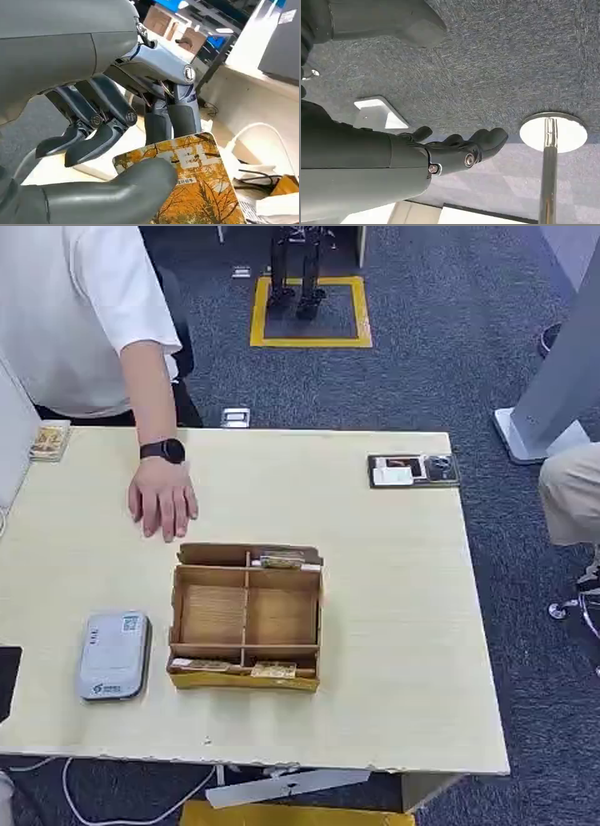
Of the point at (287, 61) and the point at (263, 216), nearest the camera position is the point at (263, 216).
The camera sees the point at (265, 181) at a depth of 56.4 cm.
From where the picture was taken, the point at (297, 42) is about 57.7 cm away.
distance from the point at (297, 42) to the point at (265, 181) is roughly 33.2 cm
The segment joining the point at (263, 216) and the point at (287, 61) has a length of 37.3 cm.
